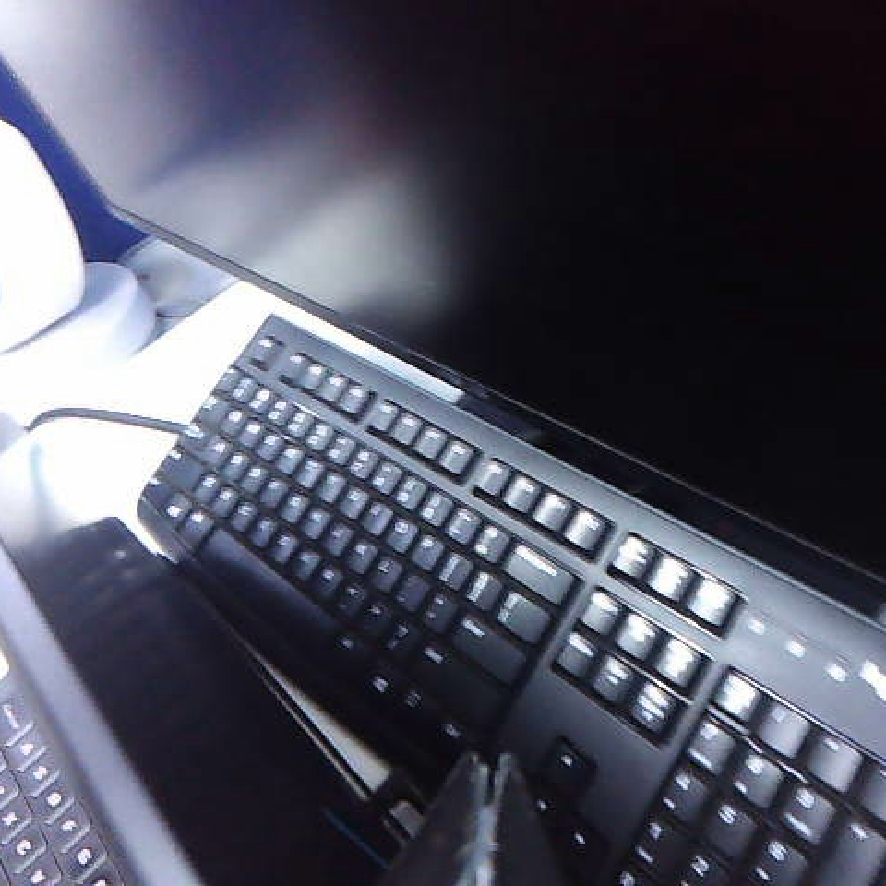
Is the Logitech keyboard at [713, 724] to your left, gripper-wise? No
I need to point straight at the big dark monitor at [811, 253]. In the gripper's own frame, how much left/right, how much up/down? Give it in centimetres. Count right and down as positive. [+5.3, -2.9]
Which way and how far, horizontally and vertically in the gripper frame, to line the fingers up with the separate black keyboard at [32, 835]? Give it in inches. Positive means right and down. [-8.8, +9.9]
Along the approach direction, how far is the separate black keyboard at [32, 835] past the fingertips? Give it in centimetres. 15.2
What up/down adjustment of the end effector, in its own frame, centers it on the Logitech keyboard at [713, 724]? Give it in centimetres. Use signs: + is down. +16.9
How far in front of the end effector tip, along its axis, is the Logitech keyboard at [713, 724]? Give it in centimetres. 14.9
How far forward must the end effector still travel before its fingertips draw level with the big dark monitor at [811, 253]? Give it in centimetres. 9.2
